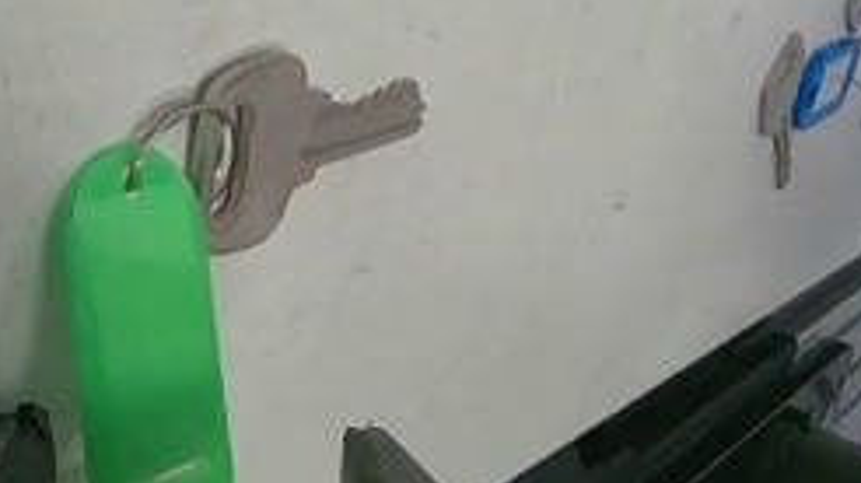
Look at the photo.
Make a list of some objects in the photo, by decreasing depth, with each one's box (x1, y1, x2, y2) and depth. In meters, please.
silver key: [760, 32, 808, 189], 0.343 m
silver key: [189, 49, 424, 256], 0.173 m

